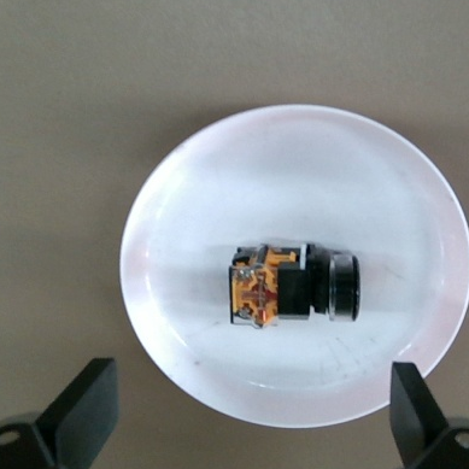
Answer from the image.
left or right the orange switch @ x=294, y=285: right
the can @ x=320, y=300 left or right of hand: not in frame
